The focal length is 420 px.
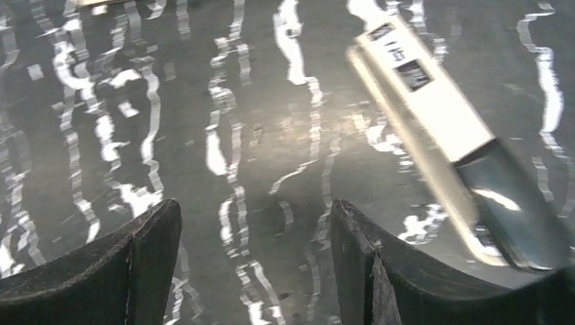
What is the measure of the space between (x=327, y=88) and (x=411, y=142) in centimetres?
5.9

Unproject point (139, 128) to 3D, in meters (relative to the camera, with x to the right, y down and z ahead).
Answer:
(-0.094, -0.022, 0.266)

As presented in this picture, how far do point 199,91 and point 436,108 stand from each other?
14.0 centimetres

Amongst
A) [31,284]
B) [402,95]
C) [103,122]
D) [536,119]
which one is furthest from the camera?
[103,122]

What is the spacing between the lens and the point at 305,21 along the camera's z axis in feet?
0.841

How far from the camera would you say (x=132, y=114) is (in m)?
0.266

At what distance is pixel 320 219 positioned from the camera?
257 mm

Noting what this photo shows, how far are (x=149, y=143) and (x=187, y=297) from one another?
9.9 cm

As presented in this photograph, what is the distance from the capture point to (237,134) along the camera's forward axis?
10.26 inches

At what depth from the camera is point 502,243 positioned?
205mm

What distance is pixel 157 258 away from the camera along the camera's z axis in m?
0.123

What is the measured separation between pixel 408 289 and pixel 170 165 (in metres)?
0.216

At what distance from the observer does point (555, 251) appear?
19.6 cm

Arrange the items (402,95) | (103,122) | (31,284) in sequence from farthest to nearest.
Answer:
1. (103,122)
2. (402,95)
3. (31,284)

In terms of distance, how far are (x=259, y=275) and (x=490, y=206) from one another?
0.448ft

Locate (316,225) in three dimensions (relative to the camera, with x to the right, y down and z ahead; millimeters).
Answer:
(17, 38, 257)

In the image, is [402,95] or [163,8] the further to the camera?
[163,8]

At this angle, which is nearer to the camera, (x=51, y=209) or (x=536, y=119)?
(x=536, y=119)

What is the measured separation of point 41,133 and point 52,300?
9.66 inches

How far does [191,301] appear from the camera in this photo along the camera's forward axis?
0.865ft

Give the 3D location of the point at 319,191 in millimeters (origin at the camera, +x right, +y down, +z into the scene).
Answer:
(19, 18, 257)

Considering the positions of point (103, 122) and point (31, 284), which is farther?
point (103, 122)

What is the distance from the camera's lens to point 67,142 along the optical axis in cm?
27.0
